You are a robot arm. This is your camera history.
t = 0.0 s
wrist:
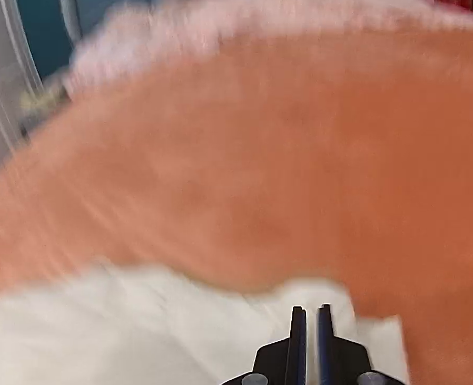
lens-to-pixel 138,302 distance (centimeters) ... 21.3
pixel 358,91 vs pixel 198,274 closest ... pixel 198,274
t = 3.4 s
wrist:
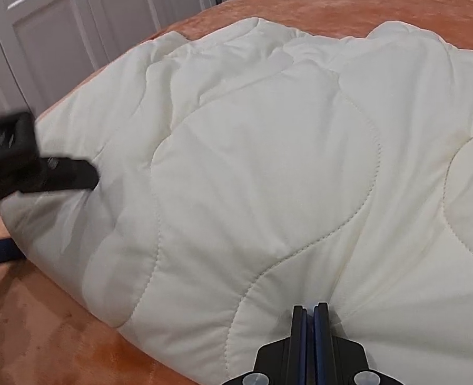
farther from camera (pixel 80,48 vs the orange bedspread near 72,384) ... pixel 80,48
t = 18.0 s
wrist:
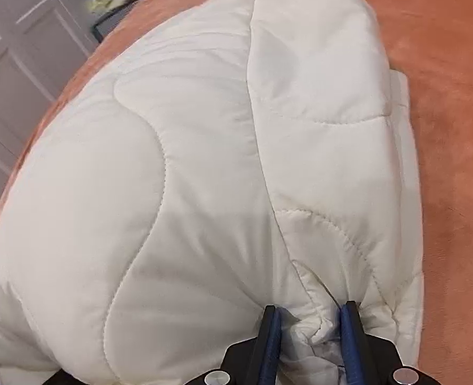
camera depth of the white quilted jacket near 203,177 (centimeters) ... 11.6
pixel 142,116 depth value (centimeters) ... 12.5
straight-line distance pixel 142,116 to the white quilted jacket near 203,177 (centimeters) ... 3.8
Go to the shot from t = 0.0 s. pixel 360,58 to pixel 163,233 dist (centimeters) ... 53.2
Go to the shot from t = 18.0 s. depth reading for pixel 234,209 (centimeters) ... 11.5
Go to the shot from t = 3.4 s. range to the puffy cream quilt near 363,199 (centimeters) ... 11.4
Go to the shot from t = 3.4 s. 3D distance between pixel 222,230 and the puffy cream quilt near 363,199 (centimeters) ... 5.4
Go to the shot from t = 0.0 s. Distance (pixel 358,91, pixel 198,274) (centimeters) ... 34.8
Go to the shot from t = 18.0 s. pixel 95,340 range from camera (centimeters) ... 10.3
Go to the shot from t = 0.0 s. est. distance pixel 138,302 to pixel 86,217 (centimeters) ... 18.3
